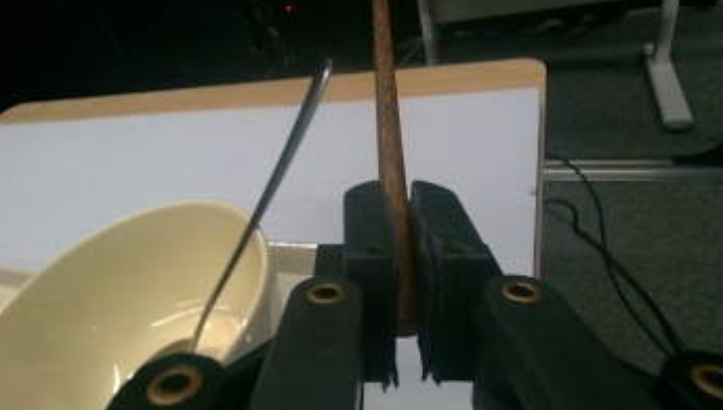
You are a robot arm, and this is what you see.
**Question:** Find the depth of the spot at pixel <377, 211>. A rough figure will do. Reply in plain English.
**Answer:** Estimated at 0.09 metres.

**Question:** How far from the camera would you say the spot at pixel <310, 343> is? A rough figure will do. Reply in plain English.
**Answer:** 0.06 metres.

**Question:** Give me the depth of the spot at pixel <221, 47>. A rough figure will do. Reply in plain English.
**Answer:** The camera is 1.67 metres from the spot at pixel <221, 47>.

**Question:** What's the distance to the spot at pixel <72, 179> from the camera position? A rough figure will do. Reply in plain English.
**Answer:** The spot at pixel <72, 179> sits about 0.42 metres away.

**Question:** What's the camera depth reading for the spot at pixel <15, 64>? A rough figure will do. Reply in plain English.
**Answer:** That's 1.19 metres.

